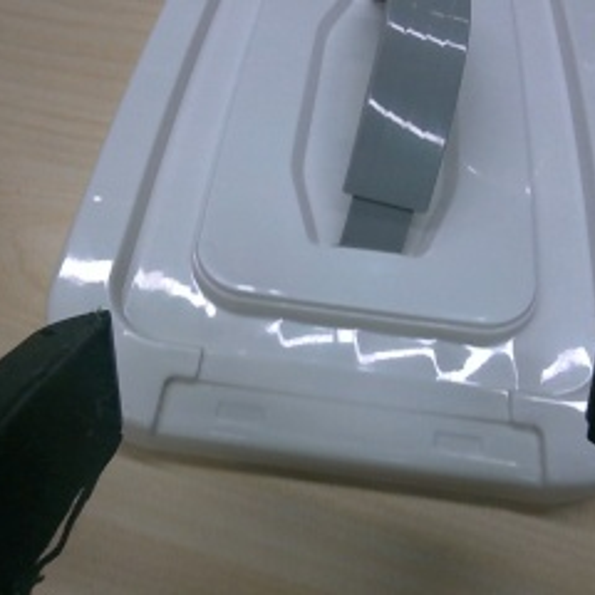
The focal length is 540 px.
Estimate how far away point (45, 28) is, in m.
0.214
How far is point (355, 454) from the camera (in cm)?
12.8
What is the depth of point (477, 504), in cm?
13.3
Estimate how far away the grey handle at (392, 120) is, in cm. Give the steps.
Actual span ≈ 2.3 cm
Endpoints: (363, 113), (447, 133)
Span in the image = √((447 - 363)² + (133 - 113)²) = 86 px
Distance from the camera = focal length × actual span / span in the image = 540 × 2.3 / 86 = 14.4 cm
